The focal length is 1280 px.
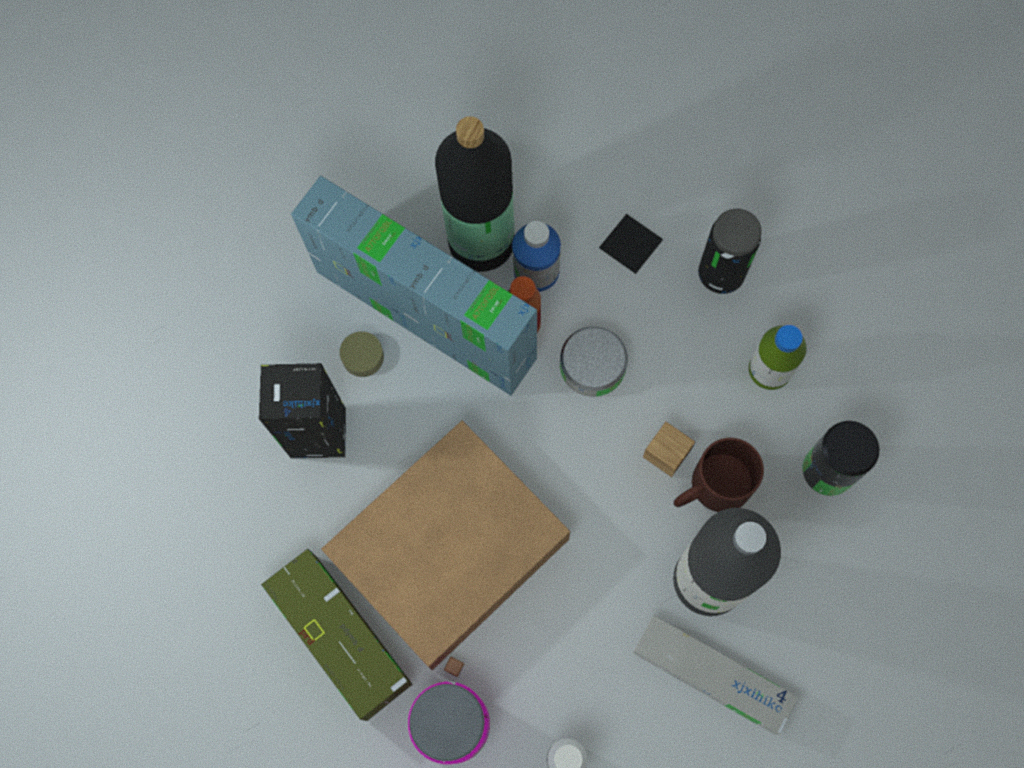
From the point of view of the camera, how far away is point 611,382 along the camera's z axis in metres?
1.586

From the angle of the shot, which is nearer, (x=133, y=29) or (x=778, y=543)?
(x=778, y=543)

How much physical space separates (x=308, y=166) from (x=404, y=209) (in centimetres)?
14.5

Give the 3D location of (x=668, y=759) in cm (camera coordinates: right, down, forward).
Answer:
(18.3, 43.9, 149.1)

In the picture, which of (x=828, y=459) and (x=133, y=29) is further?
(x=133, y=29)

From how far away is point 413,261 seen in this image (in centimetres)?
147.0

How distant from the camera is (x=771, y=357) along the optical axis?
60.04 inches

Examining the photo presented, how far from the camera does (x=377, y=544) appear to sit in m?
1.505

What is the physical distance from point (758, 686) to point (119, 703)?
0.755 meters

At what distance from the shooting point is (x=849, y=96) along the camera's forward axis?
1.729 meters

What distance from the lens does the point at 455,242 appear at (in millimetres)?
1601

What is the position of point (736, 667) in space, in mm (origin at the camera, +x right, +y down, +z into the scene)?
(261, 329, 1484)

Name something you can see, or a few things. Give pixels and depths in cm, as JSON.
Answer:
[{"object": "box", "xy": [302, 410], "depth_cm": 141.6}, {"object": "bottle", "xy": [476, 195], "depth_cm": 144.3}]

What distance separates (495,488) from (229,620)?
0.362 m

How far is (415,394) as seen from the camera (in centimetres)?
162.2

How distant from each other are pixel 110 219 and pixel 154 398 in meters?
0.260

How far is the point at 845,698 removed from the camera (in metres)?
1.507

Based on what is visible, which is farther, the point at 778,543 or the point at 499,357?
the point at 499,357
